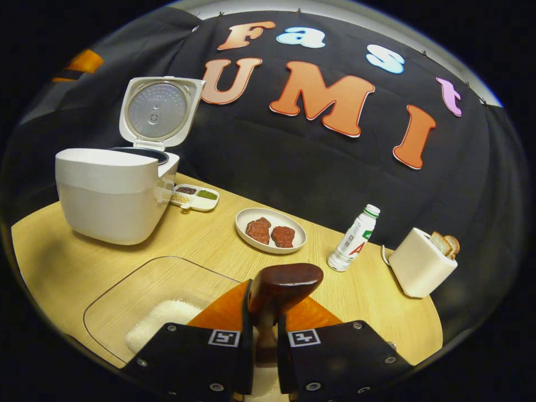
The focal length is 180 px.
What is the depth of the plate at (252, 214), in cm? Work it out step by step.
Actual span ≈ 20.7 cm
Opposite edges: (235, 221), (305, 241)
Apparent span = √((305 − 235)² + (241 − 221)²) = 73 px
Distance = focal length × actual span / apparent span = 180 × 20.7 / 73 = 51.0 cm
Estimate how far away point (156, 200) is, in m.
0.29
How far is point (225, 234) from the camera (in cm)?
44.8
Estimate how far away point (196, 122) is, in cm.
74.5
